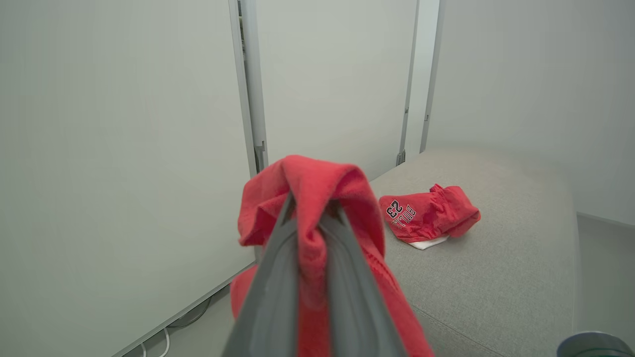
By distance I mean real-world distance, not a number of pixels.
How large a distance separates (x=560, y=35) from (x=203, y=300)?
1614mm

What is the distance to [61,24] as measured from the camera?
1.240 ft

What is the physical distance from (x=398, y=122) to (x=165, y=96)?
4.002ft

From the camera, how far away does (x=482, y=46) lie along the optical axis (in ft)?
3.597

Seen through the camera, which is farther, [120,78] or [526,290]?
[120,78]

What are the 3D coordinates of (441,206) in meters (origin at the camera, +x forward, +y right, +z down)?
(0.487, 0.251, 0.069)

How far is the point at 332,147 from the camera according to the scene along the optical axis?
1029mm

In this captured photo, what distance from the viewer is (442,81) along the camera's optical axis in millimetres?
1277

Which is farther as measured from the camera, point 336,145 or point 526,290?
point 336,145

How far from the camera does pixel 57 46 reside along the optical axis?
1.254 feet

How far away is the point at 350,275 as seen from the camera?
0.065m

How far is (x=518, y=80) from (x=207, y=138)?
128.4 cm

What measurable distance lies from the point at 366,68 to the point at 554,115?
0.817 meters

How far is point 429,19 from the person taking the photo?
1.210 m

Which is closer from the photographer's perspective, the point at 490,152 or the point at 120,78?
the point at 120,78

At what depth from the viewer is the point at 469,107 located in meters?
1.216

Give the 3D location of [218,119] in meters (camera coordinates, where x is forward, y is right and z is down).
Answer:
(0.634, -0.262, -0.139)

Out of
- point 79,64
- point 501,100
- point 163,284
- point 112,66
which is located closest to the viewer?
point 79,64

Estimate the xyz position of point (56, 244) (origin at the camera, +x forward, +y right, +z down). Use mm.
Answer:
(439, -504, 141)

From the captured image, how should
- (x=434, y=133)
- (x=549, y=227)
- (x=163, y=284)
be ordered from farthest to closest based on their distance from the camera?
(x=434, y=133), (x=163, y=284), (x=549, y=227)

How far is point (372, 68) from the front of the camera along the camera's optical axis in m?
1.089

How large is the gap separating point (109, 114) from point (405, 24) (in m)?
1.288

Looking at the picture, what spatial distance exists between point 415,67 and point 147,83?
1.303m
